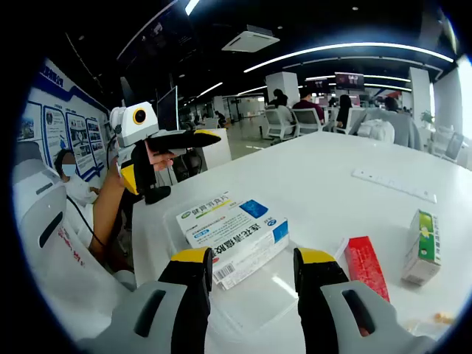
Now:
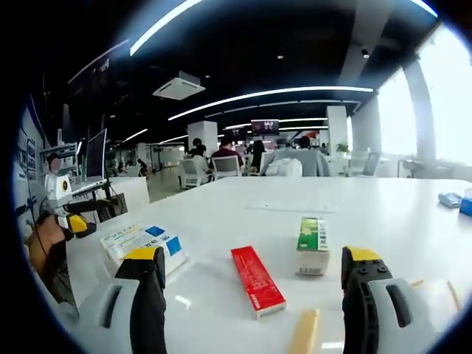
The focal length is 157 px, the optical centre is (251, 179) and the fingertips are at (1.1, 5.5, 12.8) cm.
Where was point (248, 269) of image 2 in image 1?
[365, 272]
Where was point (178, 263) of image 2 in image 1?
[280, 249]
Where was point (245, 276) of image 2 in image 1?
[362, 280]
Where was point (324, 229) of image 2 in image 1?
[437, 233]
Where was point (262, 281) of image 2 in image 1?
[378, 289]
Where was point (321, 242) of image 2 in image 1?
[436, 251]
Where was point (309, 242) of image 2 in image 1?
[428, 249]
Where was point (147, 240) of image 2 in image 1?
[244, 224]
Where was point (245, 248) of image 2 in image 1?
[362, 240]
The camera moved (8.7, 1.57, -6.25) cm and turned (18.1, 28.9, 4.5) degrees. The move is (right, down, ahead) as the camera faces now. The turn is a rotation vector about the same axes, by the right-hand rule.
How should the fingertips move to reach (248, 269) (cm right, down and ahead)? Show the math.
Match in image 1: (365, 272)
Lens distortion: too large to triangulate
Depth by eye ≈ 20.8 cm
Right of the camera ≈ -0.5 cm
Down from the camera ≈ 13.5 cm
Offset = (right, down, depth) − fingertips = (-0.5, 13.5, 20.8) − (1.1, 5.5, 12.8) = (-1.6, 8.0, 8.0) cm
Would the fingertips close on that exact spot? no
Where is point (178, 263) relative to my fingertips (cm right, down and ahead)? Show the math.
Match in image 1: (280, 249)
Lens distortion: too large to triangulate
Depth by eye ≈ 23.5 cm
Right of the camera ≈ -13.3 cm
Down from the camera ≈ 15.4 cm
Offset = (right, down, depth) − fingertips = (-13.3, 15.4, 23.5) − (1.1, 5.5, 12.8) = (-14.4, 9.9, 10.7) cm
Would the fingertips close on that exact spot? no
